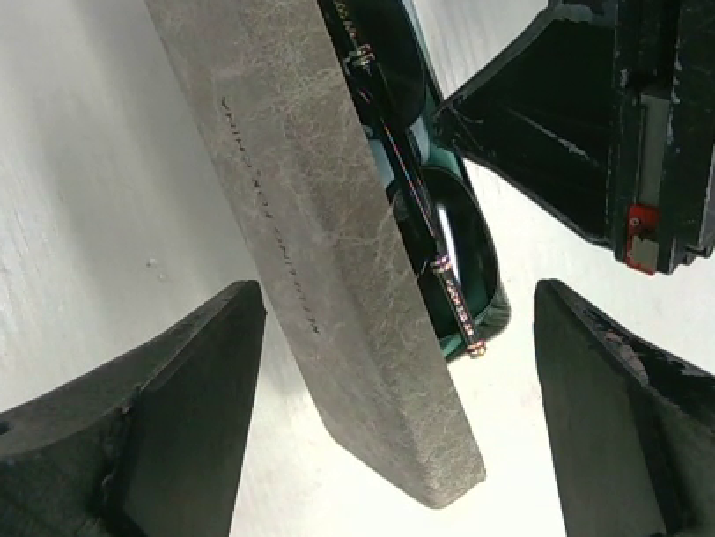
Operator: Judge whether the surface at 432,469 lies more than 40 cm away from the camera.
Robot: nope
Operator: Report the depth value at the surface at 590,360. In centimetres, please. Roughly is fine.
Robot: 10 cm
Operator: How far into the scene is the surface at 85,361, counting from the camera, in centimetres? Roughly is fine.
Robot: 21 cm
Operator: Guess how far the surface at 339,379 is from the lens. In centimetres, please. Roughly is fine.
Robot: 20 cm
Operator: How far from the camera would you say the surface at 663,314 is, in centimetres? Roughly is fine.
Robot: 31 cm
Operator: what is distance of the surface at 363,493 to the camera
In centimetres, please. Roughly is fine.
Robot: 26 cm
